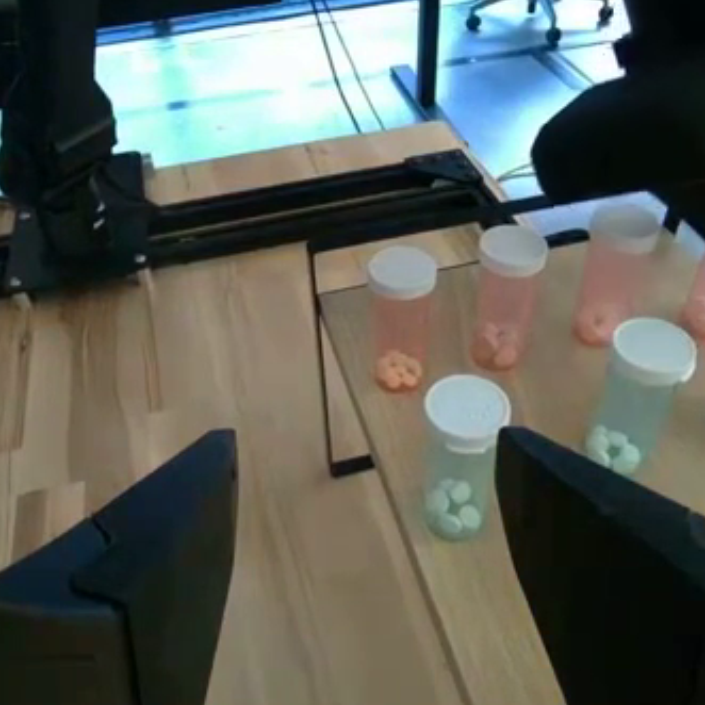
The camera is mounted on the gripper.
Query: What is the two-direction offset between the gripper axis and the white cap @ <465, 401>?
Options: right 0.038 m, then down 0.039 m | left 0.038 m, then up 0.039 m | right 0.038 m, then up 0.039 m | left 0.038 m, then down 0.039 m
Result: right 0.038 m, then down 0.039 m
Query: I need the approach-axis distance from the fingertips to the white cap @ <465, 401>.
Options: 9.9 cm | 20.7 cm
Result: 9.9 cm
